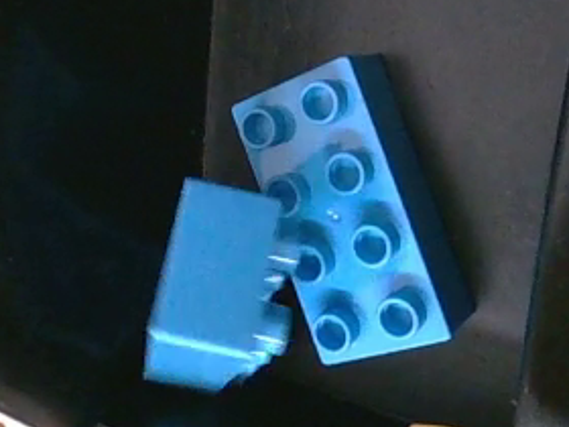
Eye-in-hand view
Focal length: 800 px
### What width must the gripper clear to close on the smaller blue brick near (216, 289)?
A: 26 millimetres B: 56 millimetres C: 122 millimetres
A: 26 millimetres

### How far does the camera sit from the eight-stud brick near (352, 214)?
A: 87 millimetres B: 43 millimetres C: 21 millimetres D: 175 millimetres
D: 175 millimetres

### If I'm looking through this camera, how far away is the smaller blue brick near (216, 289)?
A: 343 millimetres B: 176 millimetres
B: 176 millimetres

### Estimate the distance that separates the eight-stud brick near (352, 214) and the smaller blue brick near (216, 289).
A: 34 millimetres B: 20 millimetres
A: 34 millimetres

